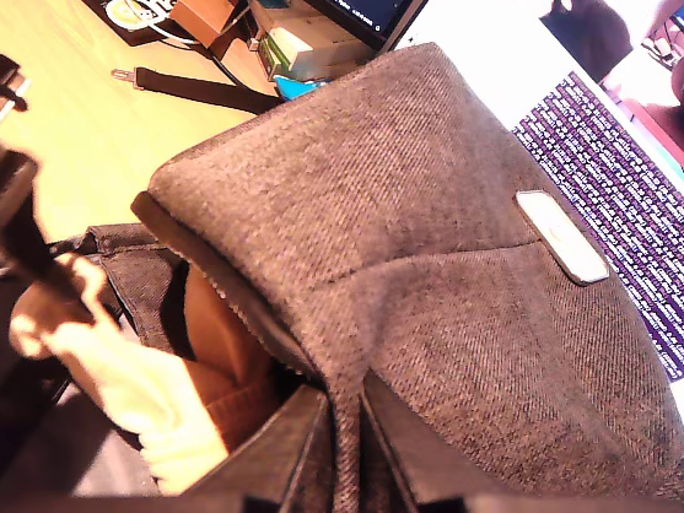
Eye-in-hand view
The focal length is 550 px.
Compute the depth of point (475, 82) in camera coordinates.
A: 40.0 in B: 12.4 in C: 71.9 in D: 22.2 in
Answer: D: 22.2 in
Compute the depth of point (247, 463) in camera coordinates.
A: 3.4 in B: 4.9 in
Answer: A: 3.4 in
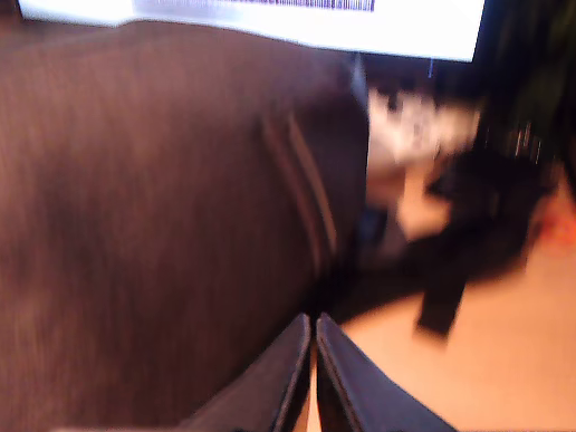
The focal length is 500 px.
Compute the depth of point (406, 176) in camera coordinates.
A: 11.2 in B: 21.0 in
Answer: B: 21.0 in
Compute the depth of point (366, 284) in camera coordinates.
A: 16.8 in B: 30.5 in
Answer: A: 16.8 in
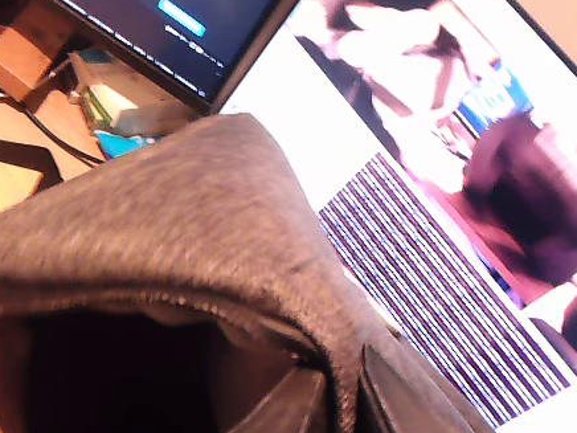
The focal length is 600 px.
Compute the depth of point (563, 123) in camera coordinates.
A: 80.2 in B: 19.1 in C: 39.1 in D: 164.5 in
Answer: B: 19.1 in
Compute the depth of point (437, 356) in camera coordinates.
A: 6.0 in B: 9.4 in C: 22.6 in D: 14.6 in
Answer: C: 22.6 in
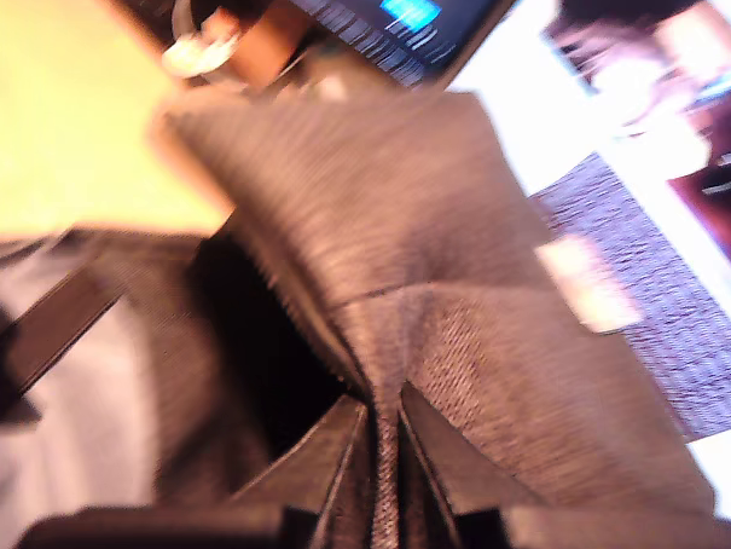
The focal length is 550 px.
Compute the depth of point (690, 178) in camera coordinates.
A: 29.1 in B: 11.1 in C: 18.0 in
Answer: C: 18.0 in
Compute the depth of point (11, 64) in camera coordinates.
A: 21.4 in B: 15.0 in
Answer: A: 21.4 in
